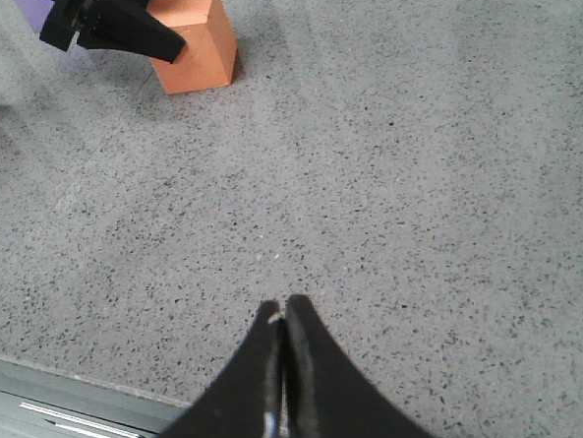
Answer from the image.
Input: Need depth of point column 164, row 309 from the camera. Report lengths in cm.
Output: The depth is 28.7 centimeters.
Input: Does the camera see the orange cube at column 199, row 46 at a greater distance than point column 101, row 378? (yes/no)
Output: yes
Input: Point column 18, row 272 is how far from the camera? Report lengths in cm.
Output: That's 33.0 centimeters.
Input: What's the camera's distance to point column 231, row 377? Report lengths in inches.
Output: Depth: 3.1 inches.
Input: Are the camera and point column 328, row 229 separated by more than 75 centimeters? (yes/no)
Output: no
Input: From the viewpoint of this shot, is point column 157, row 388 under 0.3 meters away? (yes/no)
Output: yes
